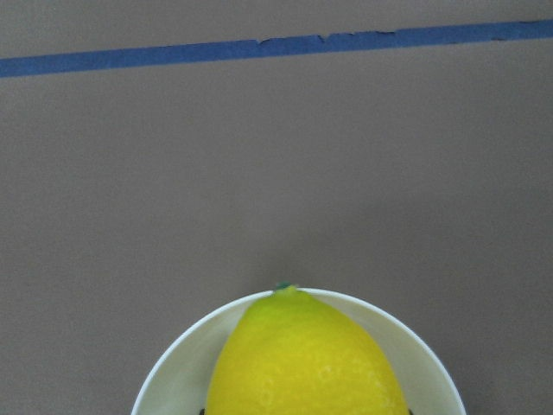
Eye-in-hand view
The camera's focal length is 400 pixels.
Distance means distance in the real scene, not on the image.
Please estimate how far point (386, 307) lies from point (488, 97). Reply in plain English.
Around 11.5 cm, point to point.
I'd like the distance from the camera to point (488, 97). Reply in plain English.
19.8 cm from the camera.
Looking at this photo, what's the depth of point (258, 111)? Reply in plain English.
Roughly 19.8 cm from the viewpoint.
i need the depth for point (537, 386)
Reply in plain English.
18.5 cm from the camera.
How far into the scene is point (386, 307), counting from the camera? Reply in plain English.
Roughly 18.8 cm.
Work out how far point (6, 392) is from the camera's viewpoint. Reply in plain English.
Depth: 18.6 cm.
